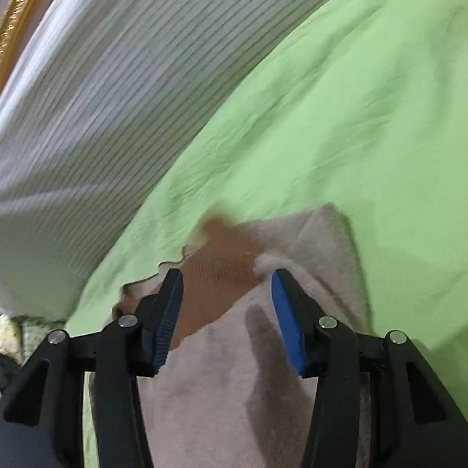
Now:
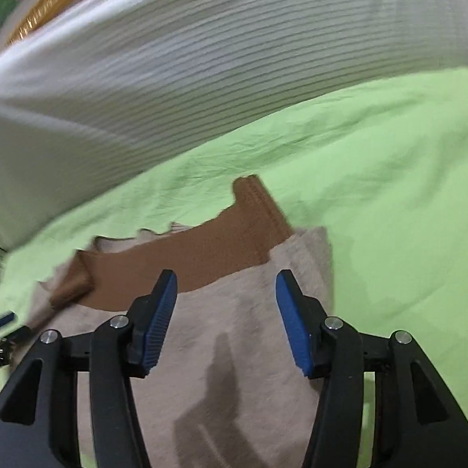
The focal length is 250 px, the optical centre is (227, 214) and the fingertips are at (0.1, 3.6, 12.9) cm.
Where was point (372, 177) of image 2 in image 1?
[366, 116]
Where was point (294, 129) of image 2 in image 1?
[261, 98]
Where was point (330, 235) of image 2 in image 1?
[342, 208]
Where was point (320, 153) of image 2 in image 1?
[299, 113]
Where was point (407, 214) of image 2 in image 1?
[425, 145]
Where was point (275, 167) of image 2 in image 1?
[259, 148]
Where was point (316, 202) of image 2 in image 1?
[313, 172]
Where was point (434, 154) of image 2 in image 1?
[426, 58]
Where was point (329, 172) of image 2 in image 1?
[316, 130]
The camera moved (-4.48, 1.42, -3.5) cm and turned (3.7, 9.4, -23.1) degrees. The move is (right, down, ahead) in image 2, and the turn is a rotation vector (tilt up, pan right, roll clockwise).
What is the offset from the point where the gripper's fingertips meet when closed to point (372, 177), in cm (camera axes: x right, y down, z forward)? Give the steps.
In image 1: (366, 116)
Lens distortion: large, but it has little effect on this depth
With the camera's turn undone = (366, 116) rotated by (-3.7, -9.4, 23.1) degrees = (337, 189)
Shift in x = 337 - 372 = -35 px
Pixels from centre = 337 - 227 = 110 px
Depth = (focal length * move right - pixels from centre * move ahead) / shift = (250 * (-4.48) - 110 * (-3.5)) / (-35) = (-1120 - (-385)) / (-35) = -735 / (-35) = 21.0 cm
Right of the camera ≈ 13.9 cm
Down from the camera ≈ -3.6 cm
Offset = (right, down, depth) - fingertips = (13.9, -3.6, 21.0) - (0.1, 3.6, 12.9) = (13.8, -7.2, 8.1) cm
Would the fingertips close on that exact spot? no
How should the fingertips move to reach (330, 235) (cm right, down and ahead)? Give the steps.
In image 1: (342, 208)
Lens distortion: small
With the camera's turn undone = (342, 208) rotated by (-3.7, -9.4, 23.1) degrees = (287, 259)
Shift in x = 287 - 330 = -43 px
Pixels from centre = 287 - 227 = 60 px
Depth = (focal length * move right - pixels from centre * move ahead) / shift = (250 * (-4.48) - 60 * (-3.5)) / (-43) = (-1120 - (-210)) / (-43) = -910 / (-43) = 21.2 cm
Right of the camera ≈ 9.2 cm
Down from the camera ≈ 1.9 cm
Offset = (right, down, depth) - fingertips = (9.2, 1.9, 21.2) - (0.1, 3.6, 12.9) = (9.1, -1.7, 8.3) cm
Would the fingertips close on that exact spot? no
